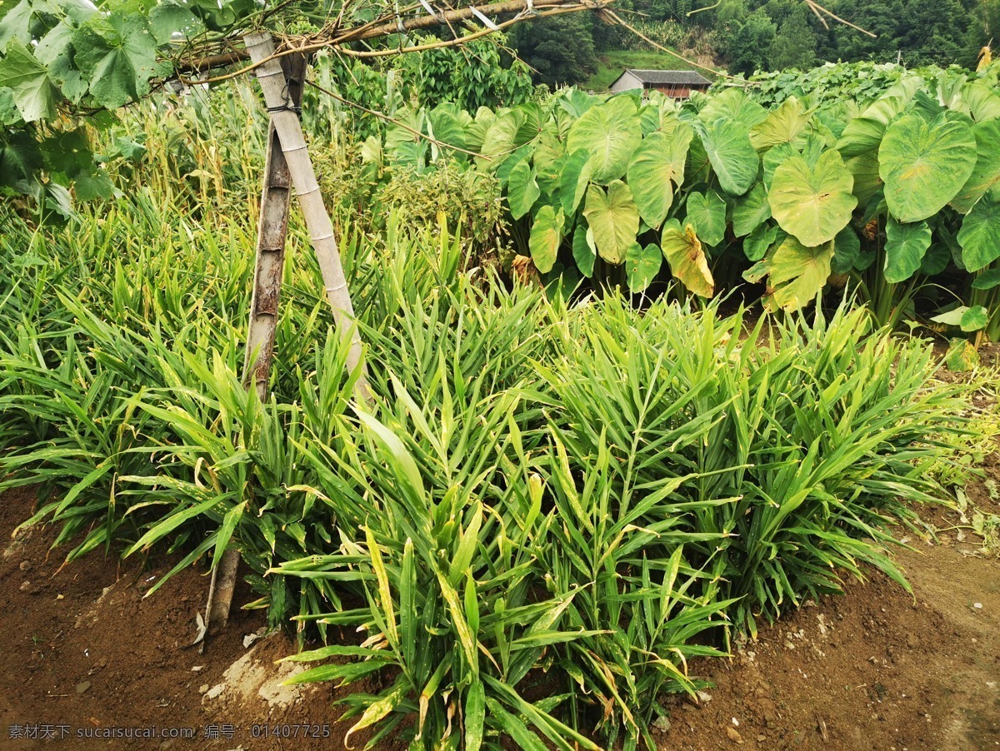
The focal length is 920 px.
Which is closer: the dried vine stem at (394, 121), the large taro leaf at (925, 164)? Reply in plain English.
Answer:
The dried vine stem is the nearer one.
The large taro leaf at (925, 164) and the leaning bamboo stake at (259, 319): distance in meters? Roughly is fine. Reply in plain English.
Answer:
Roughly 3.5 metres in a straight line.
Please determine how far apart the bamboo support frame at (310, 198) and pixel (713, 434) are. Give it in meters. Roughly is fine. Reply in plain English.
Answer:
Around 1.5 metres, point to point.
